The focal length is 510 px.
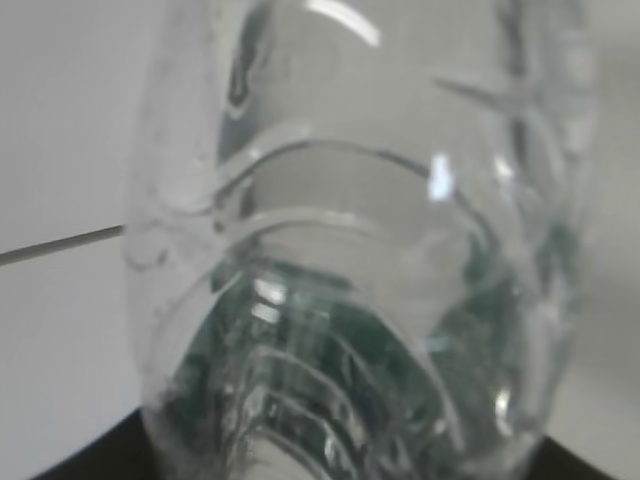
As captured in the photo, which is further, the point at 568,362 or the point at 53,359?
the point at 53,359

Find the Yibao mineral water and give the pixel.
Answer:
[351,258]

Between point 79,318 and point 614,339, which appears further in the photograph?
point 79,318

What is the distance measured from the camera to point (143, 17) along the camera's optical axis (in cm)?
36.0

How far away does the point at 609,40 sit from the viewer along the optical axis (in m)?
0.19

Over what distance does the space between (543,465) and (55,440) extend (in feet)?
1.25

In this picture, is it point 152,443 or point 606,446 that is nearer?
point 152,443

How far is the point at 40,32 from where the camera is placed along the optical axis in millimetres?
321

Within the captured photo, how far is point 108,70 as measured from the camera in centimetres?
35.1

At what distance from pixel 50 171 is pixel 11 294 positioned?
0.272ft

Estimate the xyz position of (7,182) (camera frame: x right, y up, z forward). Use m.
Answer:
(-0.195, 0.036, 0.320)

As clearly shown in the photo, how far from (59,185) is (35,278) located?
0.06 metres

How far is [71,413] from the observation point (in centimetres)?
37.1

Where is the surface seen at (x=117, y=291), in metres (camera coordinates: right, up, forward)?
(-0.149, -0.037, 0.377)

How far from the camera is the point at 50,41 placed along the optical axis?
1.068 feet

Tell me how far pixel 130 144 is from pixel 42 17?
3.72 inches

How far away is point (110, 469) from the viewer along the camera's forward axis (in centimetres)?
6.7

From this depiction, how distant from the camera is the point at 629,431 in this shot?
0.732 feet
